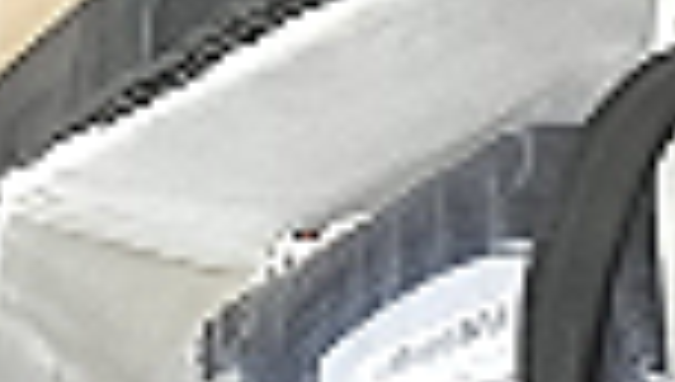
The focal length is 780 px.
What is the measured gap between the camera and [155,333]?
405 millimetres

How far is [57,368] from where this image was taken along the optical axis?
1.246ft

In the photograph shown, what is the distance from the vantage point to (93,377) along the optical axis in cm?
38.6

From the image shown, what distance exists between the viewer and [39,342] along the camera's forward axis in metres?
0.379

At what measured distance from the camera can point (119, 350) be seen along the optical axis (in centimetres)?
39.4

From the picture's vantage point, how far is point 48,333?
15.05 inches
